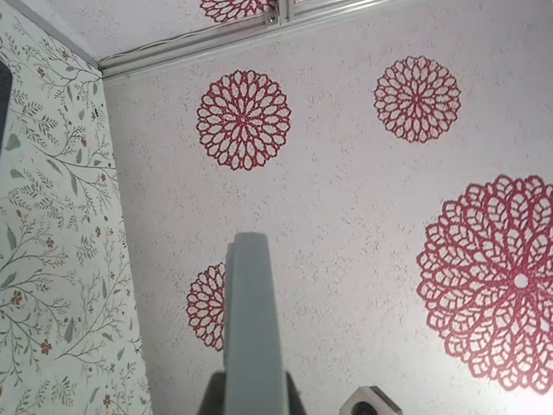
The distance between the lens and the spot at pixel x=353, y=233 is 772 millimeters.
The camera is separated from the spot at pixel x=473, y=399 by 751 millimeters.
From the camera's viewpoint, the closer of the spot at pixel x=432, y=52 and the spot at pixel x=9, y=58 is the spot at pixel x=9, y=58.
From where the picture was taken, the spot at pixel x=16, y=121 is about 464 millimeters away.
